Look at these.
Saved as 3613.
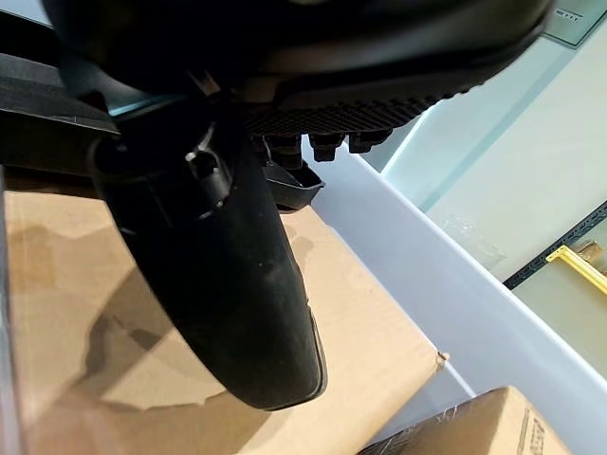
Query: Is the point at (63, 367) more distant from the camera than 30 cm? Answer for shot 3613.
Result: no
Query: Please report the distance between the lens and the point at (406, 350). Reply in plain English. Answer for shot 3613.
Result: About 23.6 cm from the camera.
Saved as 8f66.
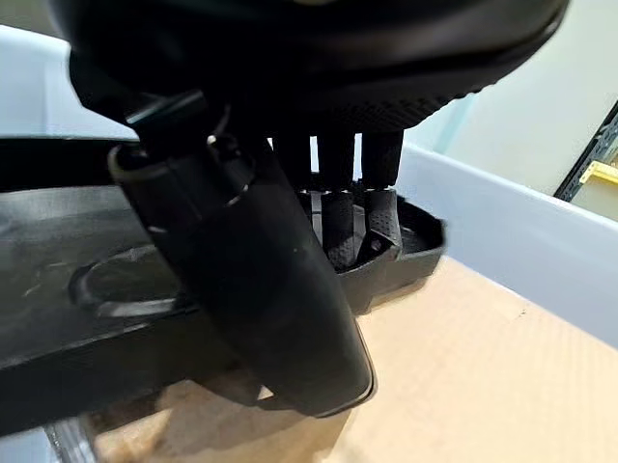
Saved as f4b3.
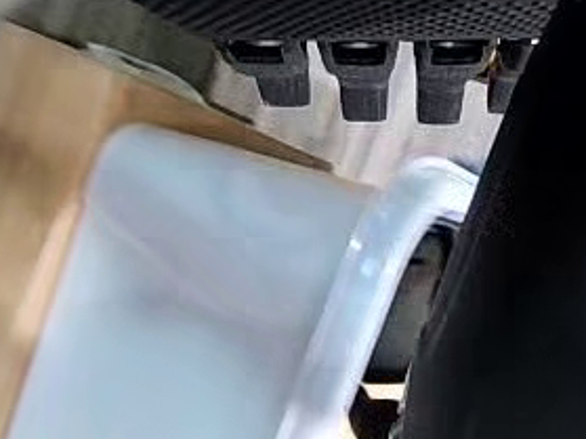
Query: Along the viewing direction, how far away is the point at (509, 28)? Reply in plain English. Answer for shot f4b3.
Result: The depth is 7.9 cm.
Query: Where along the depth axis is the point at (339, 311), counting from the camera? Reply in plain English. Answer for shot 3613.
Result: Close to 23.1 cm.
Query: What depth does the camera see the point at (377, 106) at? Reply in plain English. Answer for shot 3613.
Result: Approximately 6.6 cm.
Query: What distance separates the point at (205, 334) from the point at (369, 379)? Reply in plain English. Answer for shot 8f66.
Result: The distance is about 5.4 cm.
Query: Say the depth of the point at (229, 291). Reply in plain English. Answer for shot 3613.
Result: Roughly 6.7 cm.
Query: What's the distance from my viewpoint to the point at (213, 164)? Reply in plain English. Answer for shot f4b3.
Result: 48.8 cm or so.
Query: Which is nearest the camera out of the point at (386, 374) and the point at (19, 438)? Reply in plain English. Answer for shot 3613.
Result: the point at (19, 438)
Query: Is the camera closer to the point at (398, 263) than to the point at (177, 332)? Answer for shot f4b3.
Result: yes
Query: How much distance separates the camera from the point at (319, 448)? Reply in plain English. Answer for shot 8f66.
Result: Approximately 9.8 cm.
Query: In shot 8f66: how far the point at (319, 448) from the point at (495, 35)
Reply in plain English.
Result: That's roughly 11.8 cm.
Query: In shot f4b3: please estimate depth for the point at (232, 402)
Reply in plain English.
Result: 43.6 cm from the camera.
